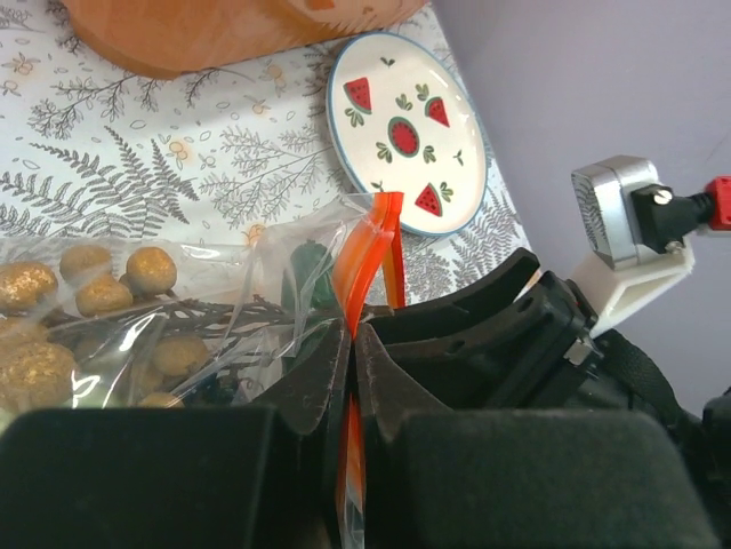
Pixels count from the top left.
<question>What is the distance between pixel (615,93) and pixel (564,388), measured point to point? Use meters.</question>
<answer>0.430 metres.</answer>
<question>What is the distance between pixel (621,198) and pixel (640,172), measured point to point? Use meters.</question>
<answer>0.011 metres.</answer>
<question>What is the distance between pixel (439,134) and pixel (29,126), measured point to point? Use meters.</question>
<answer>0.357 metres.</answer>
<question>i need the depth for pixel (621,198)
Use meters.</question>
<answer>0.167 metres.</answer>
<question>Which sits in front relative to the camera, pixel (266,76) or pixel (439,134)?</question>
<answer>Pixel (266,76).</answer>
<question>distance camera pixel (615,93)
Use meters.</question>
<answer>0.469 metres.</answer>
